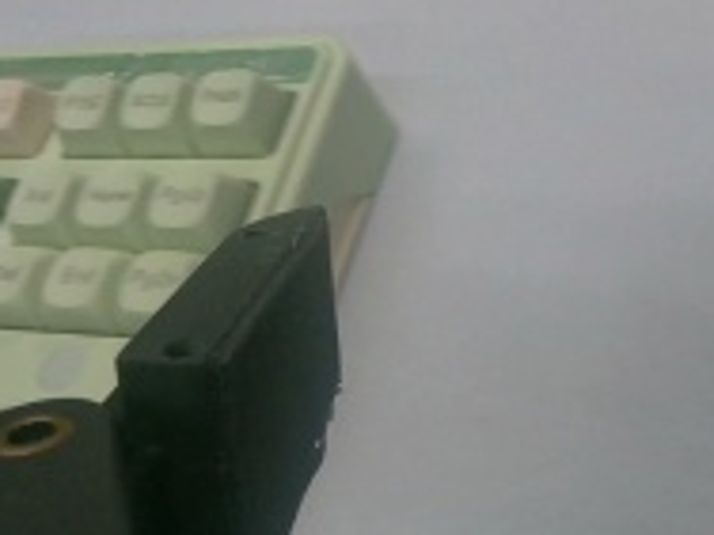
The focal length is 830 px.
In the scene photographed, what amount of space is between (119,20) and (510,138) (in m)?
0.164

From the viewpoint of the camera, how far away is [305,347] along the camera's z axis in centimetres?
9.3

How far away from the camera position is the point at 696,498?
14.2 centimetres

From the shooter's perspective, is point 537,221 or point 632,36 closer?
point 537,221

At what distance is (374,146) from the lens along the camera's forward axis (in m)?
0.215

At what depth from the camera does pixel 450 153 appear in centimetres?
21.5

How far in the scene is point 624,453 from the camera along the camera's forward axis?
152 millimetres

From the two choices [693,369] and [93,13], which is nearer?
[693,369]

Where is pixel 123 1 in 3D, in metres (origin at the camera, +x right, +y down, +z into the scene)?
(-0.081, -0.095, 0.315)

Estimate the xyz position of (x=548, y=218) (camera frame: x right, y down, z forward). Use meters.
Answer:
(0.045, -0.012, 0.191)

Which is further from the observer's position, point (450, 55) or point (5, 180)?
point (450, 55)

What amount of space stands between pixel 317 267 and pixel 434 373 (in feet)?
0.281

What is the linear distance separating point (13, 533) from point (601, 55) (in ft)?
0.636

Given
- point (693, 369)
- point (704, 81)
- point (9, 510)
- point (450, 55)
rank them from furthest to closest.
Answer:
point (450, 55) → point (704, 81) → point (693, 369) → point (9, 510)

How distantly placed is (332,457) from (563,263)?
0.065 m

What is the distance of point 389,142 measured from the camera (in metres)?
0.221

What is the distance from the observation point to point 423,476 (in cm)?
16.5

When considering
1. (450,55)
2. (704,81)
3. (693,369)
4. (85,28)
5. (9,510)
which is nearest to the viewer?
(9,510)

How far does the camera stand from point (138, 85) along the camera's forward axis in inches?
8.04

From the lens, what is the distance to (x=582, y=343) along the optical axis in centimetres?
16.9

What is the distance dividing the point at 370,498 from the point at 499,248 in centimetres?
6.4

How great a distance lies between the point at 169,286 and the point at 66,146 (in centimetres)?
6.0

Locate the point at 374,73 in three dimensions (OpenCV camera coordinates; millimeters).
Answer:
(6, -57, 246)
